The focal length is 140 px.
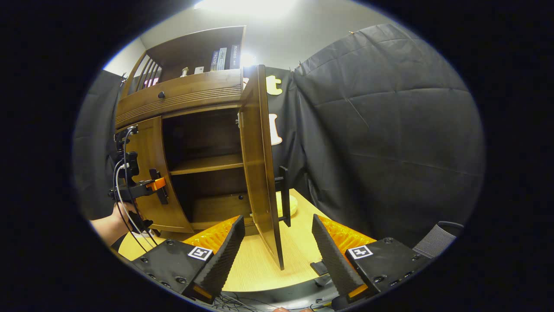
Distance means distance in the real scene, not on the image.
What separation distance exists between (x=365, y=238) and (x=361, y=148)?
0.75 meters

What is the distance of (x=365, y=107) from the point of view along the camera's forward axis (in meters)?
0.61

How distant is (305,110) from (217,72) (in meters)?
0.89

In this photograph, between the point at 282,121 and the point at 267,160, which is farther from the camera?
the point at 282,121

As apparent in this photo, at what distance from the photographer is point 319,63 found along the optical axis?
2.866ft

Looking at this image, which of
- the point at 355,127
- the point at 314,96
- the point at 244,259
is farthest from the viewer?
the point at 314,96

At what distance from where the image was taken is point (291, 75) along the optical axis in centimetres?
127.4

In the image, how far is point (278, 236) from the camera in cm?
20.5

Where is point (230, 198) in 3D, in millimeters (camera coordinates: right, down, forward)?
(-283, 267, 773)

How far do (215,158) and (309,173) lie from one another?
2.503ft

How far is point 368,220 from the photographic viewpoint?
65.9cm

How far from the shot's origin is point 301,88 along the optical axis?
3.756 ft

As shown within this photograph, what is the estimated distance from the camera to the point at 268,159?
0.576ft

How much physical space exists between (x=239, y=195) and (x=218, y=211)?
0.729 ft

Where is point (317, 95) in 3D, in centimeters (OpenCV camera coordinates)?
(31.6, -57.6, 95.9)

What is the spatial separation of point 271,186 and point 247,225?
18.02 inches

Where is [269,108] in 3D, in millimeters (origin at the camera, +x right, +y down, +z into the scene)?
(-75, -517, 1158)

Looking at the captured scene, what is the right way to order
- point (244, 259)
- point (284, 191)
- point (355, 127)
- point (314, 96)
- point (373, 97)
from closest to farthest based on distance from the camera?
point (284, 191)
point (244, 259)
point (373, 97)
point (355, 127)
point (314, 96)

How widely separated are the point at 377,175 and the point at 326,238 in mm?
720

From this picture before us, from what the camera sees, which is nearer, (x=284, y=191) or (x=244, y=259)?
(x=284, y=191)

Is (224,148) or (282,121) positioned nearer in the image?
(224,148)

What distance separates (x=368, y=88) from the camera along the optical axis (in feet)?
1.79

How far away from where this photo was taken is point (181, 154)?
0.63 meters
